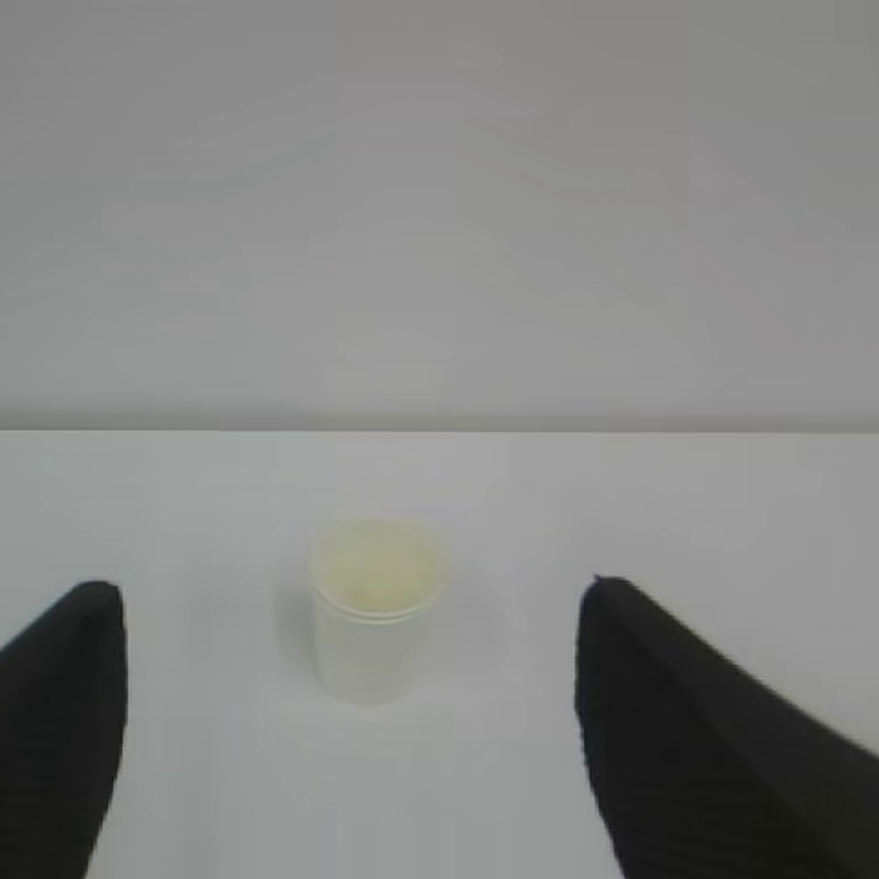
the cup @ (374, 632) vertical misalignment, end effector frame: Down by 19.3 cm.
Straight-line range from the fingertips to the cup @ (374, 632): 34.0 cm.
